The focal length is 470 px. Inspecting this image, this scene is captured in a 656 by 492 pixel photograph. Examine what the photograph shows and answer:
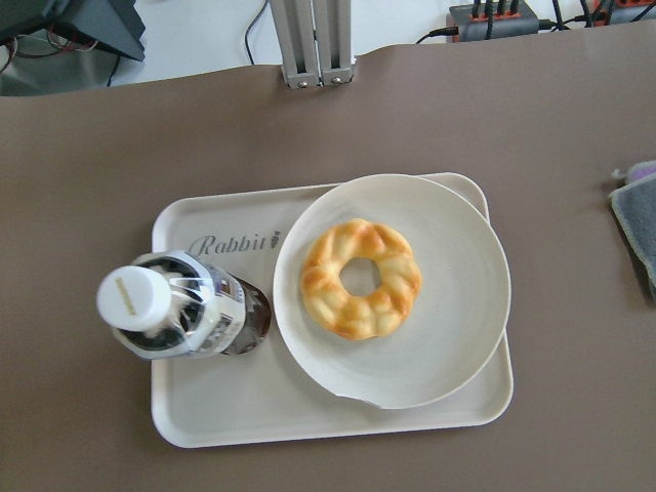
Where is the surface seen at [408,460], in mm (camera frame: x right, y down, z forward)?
(67, 183, 401)

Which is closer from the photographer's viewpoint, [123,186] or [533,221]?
[533,221]

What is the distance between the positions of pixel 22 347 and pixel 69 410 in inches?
2.97

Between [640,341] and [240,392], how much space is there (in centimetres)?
35.0

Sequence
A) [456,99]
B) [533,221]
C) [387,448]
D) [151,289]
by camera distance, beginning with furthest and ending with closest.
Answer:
[456,99] → [533,221] → [387,448] → [151,289]

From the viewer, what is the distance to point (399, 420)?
405 mm

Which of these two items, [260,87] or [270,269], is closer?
[270,269]

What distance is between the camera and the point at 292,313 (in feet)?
1.35

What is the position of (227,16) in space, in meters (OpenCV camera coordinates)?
(-0.135, -0.300, 0.623)

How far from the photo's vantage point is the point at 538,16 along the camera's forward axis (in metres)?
0.56

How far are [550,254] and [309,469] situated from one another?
285 mm

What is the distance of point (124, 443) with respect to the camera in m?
0.42

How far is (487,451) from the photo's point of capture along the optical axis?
1.306 ft

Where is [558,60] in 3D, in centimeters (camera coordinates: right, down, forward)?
(22.5, -18.1, 46.6)

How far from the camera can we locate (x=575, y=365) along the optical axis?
407 millimetres

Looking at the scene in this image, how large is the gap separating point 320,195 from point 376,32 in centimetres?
27.7

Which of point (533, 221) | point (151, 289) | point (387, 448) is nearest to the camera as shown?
point (151, 289)

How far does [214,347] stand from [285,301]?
0.327 feet

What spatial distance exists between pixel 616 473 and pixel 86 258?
1.657 ft

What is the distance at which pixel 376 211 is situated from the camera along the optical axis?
43.1 centimetres

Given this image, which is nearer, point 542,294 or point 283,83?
point 542,294

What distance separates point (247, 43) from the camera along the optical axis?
2.009 feet

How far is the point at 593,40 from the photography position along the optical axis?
1.535 ft
